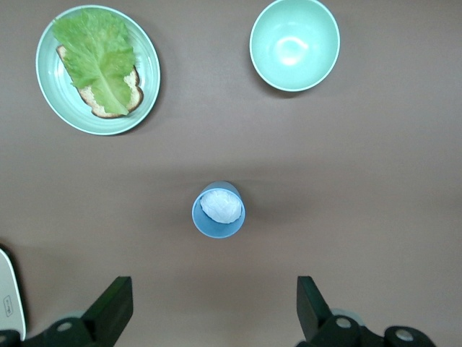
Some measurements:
The approach-axis offset between the TCP and the pale green bowl at pixel column 296, row 35 is 310 millimetres.
Relative to the gripper, the pale green bowl at pixel column 296, row 35 is on the right.
